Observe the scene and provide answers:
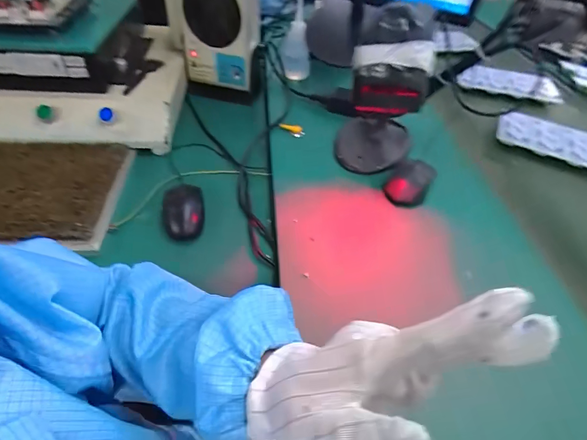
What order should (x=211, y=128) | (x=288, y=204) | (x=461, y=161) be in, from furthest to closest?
(x=211, y=128)
(x=461, y=161)
(x=288, y=204)

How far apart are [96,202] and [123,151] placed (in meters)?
0.134

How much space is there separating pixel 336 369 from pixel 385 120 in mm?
550

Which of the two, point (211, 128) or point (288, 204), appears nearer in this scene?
point (288, 204)

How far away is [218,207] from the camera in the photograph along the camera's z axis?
556 mm

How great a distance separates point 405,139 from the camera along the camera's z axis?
2.033 feet

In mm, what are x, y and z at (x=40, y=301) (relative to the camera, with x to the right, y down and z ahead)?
(-151, 48, 200)

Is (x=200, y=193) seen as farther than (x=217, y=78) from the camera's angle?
No

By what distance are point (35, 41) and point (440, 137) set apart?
2.270ft

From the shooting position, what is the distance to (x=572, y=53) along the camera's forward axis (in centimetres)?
104.2

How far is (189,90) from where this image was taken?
2.548 ft

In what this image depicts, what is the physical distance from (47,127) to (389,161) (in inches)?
22.91

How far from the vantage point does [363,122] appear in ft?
2.114

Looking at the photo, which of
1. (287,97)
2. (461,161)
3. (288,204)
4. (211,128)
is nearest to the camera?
(288,204)

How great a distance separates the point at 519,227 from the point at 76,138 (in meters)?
0.721

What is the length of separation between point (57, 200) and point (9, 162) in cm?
14.3

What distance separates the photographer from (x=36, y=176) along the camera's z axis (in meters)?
0.507

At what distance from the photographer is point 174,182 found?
0.563m

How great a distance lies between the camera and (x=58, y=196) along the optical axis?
0.488 m

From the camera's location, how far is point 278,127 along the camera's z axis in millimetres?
634

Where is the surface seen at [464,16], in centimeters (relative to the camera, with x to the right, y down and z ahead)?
(28.2, -33.7, 57.4)

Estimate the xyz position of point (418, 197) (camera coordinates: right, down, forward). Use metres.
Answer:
(0.182, -0.032, 0.505)
